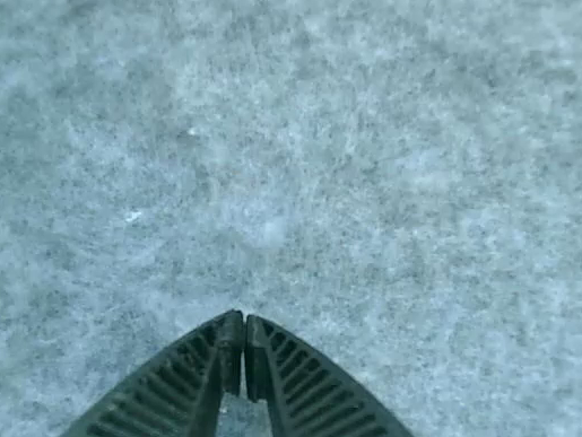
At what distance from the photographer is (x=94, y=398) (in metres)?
0.133

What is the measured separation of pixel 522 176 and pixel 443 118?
0.026 meters

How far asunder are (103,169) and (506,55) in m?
0.116

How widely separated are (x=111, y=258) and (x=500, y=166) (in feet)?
0.353

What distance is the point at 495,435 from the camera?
0.413 feet

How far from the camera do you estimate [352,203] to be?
138 millimetres

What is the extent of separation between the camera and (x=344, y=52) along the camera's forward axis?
14.5cm

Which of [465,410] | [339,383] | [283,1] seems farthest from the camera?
[283,1]

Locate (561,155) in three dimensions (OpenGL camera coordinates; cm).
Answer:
(7.1, 1.7, -13.6)

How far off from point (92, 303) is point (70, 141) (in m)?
0.047

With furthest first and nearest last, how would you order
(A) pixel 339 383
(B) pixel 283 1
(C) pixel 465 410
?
(B) pixel 283 1 > (C) pixel 465 410 > (A) pixel 339 383

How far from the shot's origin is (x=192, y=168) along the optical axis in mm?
142

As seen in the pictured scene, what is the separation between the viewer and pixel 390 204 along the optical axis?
13.7cm

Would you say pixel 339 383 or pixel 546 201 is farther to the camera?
pixel 546 201

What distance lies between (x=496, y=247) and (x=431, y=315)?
0.97 inches

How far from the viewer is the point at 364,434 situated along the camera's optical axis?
0.084 m

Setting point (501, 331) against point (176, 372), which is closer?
point (176, 372)

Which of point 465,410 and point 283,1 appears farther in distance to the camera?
point 283,1

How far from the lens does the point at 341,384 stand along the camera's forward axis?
0.096m

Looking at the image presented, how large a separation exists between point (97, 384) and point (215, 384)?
49 mm

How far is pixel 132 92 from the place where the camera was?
14.7 centimetres

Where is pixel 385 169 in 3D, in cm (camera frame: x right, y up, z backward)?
(2.6, 1.3, -13.9)

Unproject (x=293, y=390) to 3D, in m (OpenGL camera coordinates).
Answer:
(0.000, -0.033, -0.096)
